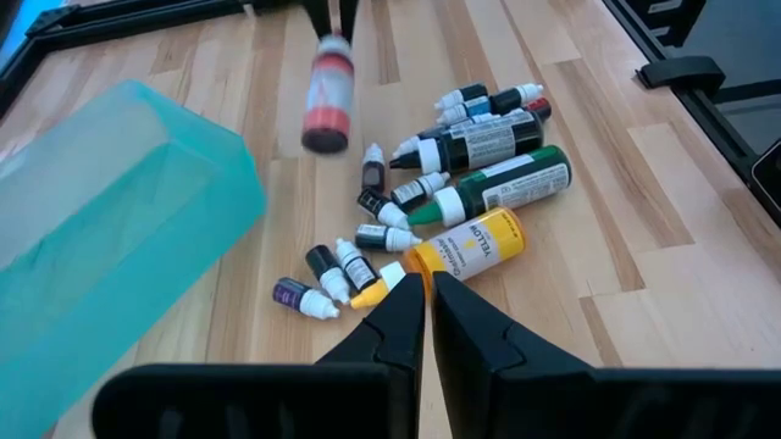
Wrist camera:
For the green bottle located at (525, 178) versus the yellow bottle located at (478, 244) in the camera frame, the vertical direction is up.
To reach the horizontal middle of the picture, the green bottle located at (525, 178) must slide left.
